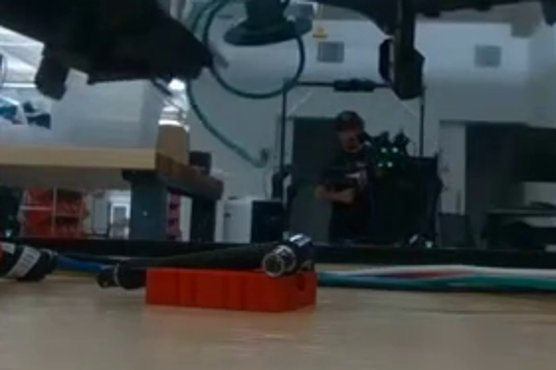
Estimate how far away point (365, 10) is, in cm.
46.2
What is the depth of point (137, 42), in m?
0.424
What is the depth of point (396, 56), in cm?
50.9
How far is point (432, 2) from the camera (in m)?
0.469
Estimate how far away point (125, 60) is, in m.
0.461
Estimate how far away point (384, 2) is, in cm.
45.9
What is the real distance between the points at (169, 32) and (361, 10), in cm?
13.5
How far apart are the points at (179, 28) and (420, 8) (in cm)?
17.6
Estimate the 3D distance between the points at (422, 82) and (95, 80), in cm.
23.9
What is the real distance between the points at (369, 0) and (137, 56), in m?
0.164
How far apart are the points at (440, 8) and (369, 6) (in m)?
0.054
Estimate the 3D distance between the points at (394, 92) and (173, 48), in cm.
17.3
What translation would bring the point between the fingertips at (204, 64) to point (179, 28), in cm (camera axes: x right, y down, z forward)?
-1.1, -2.0, -2.9
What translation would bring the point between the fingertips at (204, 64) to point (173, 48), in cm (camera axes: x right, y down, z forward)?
-1.3, -0.5, -3.5
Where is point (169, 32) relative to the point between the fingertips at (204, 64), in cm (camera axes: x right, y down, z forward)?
-1.6, -1.6, -3.5
